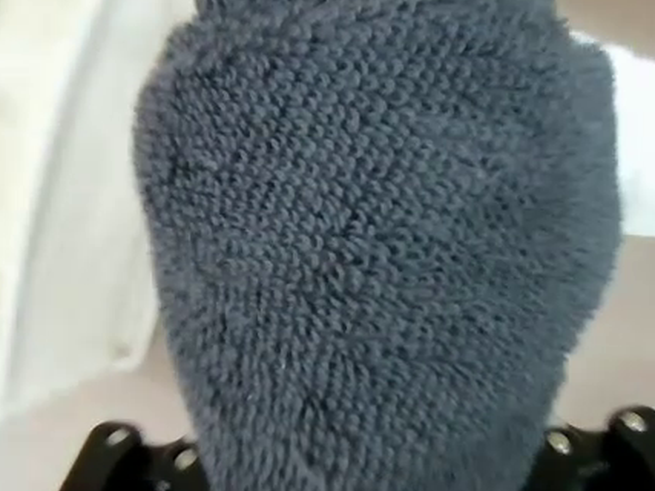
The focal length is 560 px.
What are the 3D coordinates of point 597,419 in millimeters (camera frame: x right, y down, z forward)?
(159, 106, 294)

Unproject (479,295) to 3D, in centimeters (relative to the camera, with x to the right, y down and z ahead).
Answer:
(2.2, 0.7, 7.9)

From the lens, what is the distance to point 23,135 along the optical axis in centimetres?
34.4

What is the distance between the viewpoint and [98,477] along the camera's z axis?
0.315 ft

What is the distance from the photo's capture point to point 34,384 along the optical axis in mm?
233

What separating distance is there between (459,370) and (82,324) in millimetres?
228

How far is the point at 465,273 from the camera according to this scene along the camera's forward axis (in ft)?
0.255

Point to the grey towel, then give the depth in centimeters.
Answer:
[375, 243], 7.6 centimeters

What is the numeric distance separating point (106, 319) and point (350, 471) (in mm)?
235

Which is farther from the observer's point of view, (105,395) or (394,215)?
(105,395)

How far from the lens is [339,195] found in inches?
2.98

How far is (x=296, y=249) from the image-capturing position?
0.078m

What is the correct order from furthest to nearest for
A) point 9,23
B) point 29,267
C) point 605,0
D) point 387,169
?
point 9,23 → point 605,0 → point 29,267 → point 387,169

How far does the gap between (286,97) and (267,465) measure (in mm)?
57

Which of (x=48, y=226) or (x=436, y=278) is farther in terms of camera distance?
(x=48, y=226)

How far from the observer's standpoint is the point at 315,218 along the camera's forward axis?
0.252ft

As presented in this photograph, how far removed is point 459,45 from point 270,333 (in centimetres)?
5.0

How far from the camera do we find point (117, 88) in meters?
0.217
